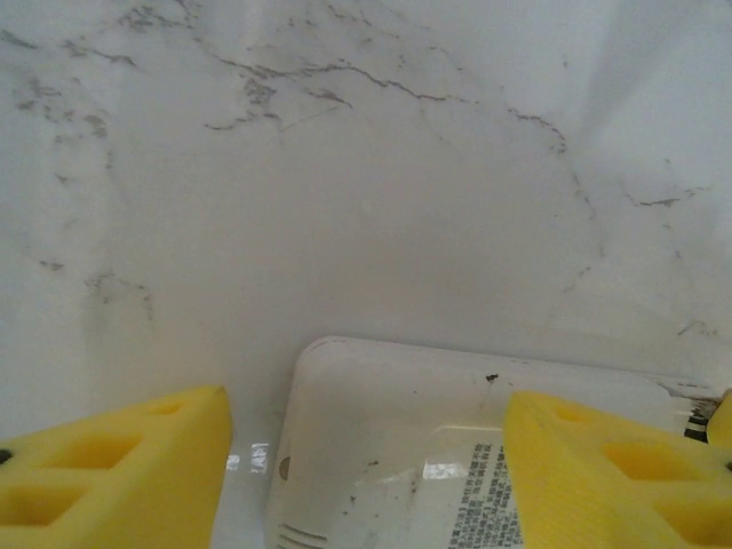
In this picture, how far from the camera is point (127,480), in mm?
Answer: Roughly 59 millimetres.
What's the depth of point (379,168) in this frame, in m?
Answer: Estimated at 0.095 metres.
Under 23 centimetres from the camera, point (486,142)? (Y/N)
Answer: Y
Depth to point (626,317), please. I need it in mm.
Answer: Point (626,317) sits about 121 millimetres away.
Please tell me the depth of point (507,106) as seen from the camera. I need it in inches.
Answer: Looks like 4.0 inches.
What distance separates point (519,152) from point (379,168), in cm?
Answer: That's roughly 3.4 centimetres.
